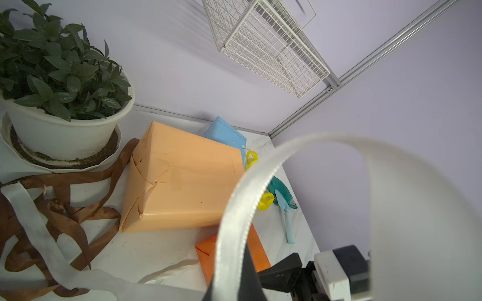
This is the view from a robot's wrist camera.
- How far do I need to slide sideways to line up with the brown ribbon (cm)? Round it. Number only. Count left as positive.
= 28
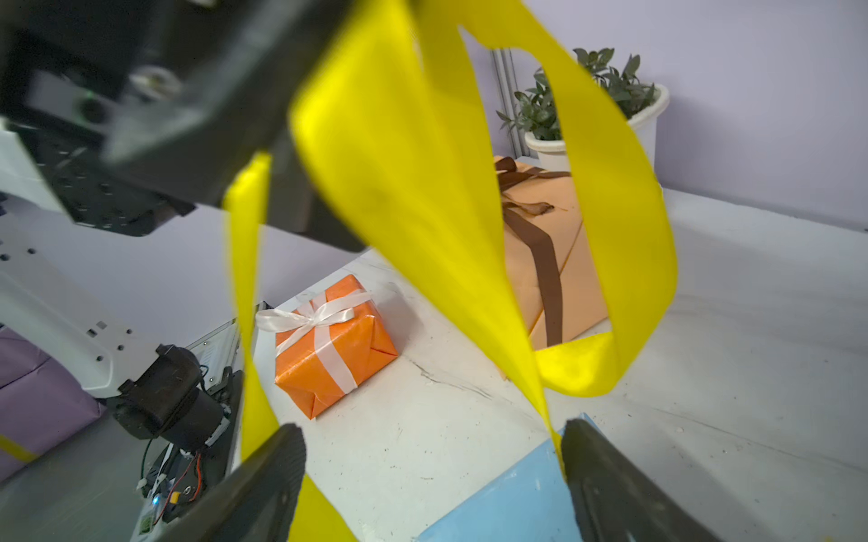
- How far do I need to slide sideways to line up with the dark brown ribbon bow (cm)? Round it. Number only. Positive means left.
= -9
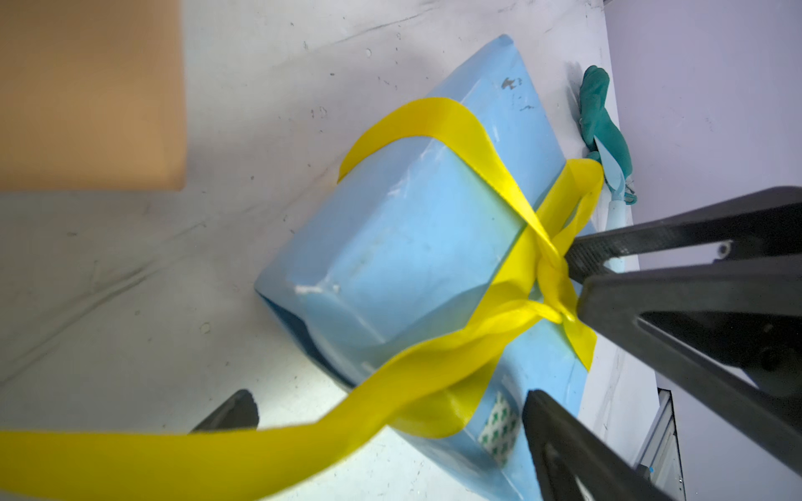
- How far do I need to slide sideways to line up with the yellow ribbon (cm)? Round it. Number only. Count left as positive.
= 3
